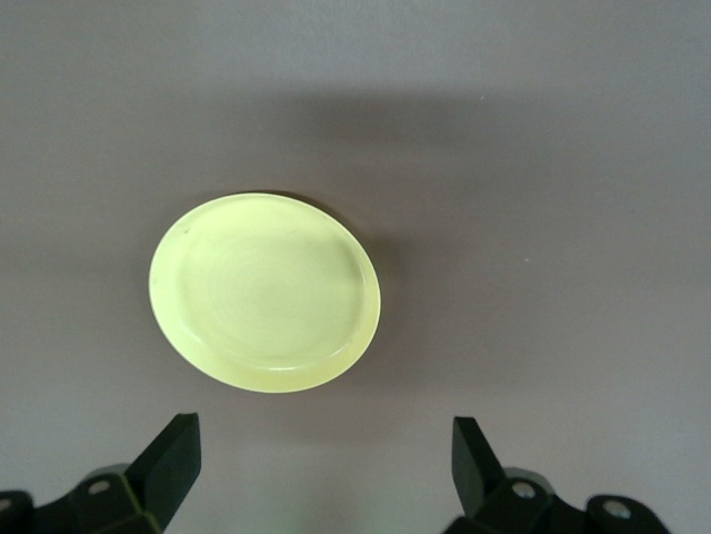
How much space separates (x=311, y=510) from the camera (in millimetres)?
490

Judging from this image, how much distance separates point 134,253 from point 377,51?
0.242 metres

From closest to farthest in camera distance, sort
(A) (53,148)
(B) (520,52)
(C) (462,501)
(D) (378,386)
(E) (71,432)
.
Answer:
(C) (462,501), (B) (520,52), (A) (53,148), (D) (378,386), (E) (71,432)

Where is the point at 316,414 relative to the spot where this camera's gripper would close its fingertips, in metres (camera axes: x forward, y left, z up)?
(0.260, 0.031, -0.084)

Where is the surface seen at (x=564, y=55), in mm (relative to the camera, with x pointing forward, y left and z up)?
(280, -136, 140)

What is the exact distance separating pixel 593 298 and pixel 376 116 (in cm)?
23.8

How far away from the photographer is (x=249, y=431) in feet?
1.429

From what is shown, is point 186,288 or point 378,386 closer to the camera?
point 186,288

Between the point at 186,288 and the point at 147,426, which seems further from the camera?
the point at 147,426

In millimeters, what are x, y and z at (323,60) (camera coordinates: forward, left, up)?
(283, 23, 138)

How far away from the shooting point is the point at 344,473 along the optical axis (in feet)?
1.515

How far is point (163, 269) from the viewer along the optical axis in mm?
344

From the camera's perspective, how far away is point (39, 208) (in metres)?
0.330

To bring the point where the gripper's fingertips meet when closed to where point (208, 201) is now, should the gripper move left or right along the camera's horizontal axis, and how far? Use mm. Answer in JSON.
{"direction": "left", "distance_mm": 101}

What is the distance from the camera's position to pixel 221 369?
0.386m

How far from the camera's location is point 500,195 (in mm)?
323

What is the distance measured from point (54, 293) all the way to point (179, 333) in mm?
112

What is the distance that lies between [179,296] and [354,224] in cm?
15.9

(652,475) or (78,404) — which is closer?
(78,404)

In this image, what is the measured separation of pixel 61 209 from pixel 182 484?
0.285 metres

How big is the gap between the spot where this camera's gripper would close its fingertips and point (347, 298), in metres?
0.200

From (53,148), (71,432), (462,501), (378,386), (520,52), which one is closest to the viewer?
(462,501)

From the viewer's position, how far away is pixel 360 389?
41.0 cm

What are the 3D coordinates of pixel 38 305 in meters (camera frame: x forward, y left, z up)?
(0.370, 0.278, -0.032)

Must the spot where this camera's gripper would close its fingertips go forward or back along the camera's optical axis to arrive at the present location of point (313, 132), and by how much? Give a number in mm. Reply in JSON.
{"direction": "forward", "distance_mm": 140}

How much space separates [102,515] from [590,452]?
18.80 inches

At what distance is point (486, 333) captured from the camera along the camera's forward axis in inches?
14.91
